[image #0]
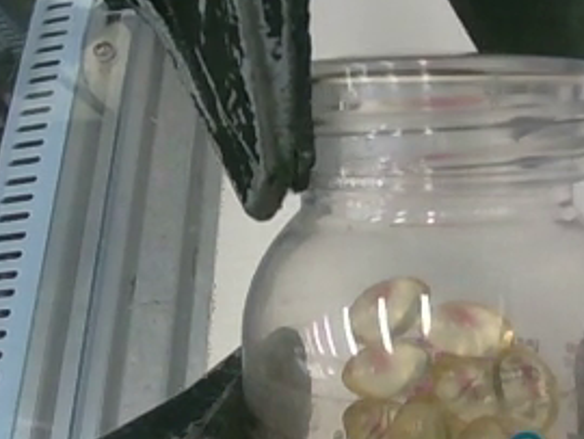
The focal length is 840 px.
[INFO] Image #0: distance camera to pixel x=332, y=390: 90 mm
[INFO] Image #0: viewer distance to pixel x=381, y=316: 88 mm
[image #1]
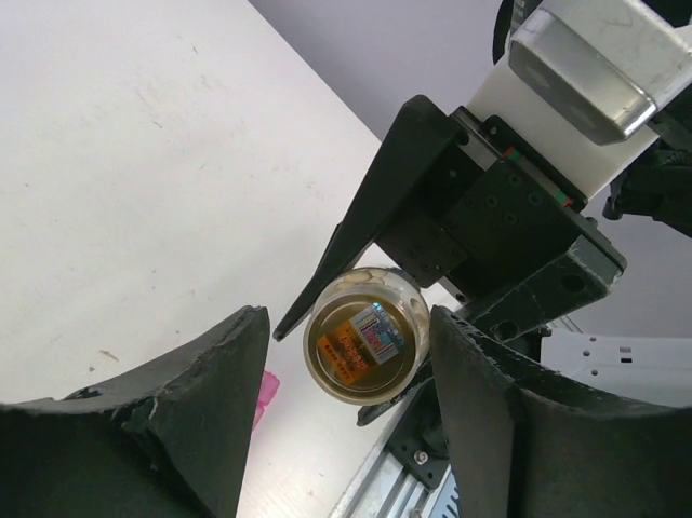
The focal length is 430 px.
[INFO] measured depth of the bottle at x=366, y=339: 141 mm
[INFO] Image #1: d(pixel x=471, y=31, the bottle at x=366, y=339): 553 mm
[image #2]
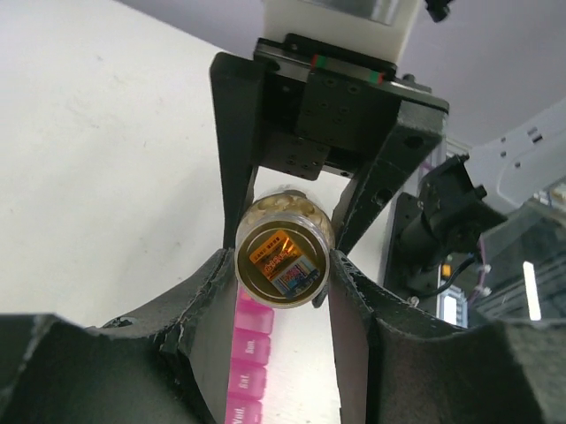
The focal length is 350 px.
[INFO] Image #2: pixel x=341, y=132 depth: 170 mm
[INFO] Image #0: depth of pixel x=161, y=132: 468 mm
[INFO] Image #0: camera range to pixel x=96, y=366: 409 mm
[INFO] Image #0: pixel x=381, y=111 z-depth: 88 mm
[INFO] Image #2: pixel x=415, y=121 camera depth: 138 mm
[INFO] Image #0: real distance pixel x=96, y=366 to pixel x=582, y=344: 347 mm
